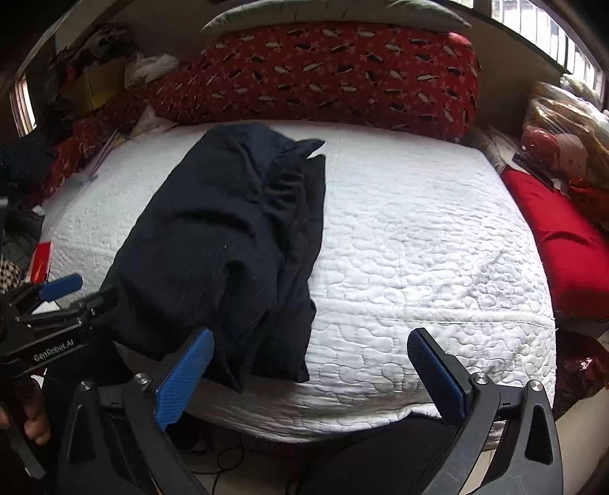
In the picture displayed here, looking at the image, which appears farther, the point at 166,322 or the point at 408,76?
the point at 408,76

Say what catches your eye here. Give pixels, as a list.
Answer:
- red cushion (563, 236)

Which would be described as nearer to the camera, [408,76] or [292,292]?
[292,292]

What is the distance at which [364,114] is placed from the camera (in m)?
0.524

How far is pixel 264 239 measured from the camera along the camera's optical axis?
215mm

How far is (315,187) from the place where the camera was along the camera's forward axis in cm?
28.0

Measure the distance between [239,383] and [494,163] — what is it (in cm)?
76.6

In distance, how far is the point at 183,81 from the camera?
491 millimetres

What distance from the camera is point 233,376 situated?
15.3 cm

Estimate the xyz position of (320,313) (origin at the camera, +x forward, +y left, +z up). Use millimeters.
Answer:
(225, -15, -57)

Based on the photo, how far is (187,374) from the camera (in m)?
0.077

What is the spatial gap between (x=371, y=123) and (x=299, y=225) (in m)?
0.471

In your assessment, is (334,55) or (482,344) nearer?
(482,344)

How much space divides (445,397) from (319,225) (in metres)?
0.210

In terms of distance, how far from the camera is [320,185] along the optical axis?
28.6 centimetres

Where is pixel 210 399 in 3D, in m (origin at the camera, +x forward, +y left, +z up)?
(0.209, 0.105, -0.159)

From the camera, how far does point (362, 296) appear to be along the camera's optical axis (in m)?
0.233

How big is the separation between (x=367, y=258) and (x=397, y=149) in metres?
0.290
